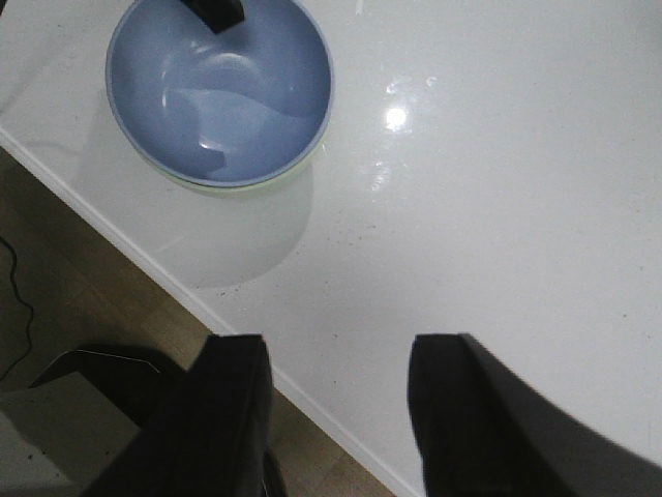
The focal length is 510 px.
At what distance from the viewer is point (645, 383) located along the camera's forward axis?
0.341 metres

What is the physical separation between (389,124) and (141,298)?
3.192ft

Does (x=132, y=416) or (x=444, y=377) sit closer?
(x=444, y=377)

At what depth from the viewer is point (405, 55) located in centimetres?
41.6

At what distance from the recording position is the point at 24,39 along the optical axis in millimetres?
404

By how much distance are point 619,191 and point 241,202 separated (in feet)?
0.922

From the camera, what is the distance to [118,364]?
1.061 meters

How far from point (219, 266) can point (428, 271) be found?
146 millimetres

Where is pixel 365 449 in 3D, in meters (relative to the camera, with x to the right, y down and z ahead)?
(0.024, 0.134, 0.321)

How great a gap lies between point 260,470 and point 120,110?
0.872 ft

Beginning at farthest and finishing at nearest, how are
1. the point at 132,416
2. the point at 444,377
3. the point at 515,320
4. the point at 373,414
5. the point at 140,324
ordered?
the point at 140,324 > the point at 132,416 > the point at 515,320 > the point at 373,414 > the point at 444,377

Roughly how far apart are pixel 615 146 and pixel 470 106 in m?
0.115

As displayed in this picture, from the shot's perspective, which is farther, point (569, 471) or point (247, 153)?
point (247, 153)

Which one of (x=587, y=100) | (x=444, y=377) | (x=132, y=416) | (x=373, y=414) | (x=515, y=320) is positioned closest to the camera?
(x=444, y=377)

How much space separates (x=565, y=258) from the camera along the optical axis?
0.366 m

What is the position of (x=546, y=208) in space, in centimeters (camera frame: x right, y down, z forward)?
(16.1, -2.1, 37.8)

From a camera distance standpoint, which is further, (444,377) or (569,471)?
(444,377)

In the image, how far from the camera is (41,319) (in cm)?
118.4

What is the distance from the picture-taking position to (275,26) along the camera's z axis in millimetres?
346

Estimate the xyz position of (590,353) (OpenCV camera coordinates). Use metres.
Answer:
(0.176, 0.079, 0.345)

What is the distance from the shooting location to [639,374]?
0.342 m

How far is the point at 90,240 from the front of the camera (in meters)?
1.240

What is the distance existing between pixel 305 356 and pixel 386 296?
0.069 m
